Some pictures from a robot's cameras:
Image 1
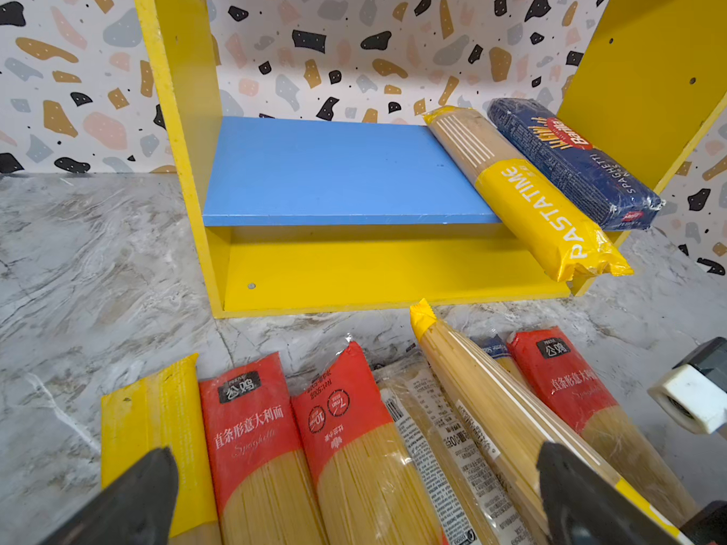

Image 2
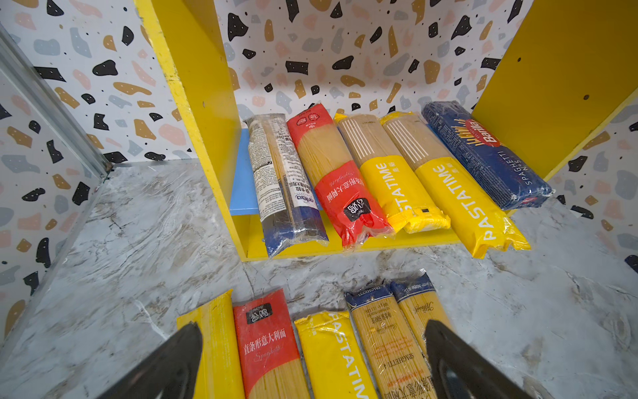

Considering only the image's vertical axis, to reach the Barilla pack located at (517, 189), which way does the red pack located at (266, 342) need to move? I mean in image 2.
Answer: up
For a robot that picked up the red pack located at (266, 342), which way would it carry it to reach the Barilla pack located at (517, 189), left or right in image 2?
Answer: right
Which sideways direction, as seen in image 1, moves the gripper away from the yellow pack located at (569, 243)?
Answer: left
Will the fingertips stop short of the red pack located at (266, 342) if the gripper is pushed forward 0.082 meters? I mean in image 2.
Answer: Yes
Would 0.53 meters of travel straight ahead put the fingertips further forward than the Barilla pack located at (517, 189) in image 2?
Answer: Yes
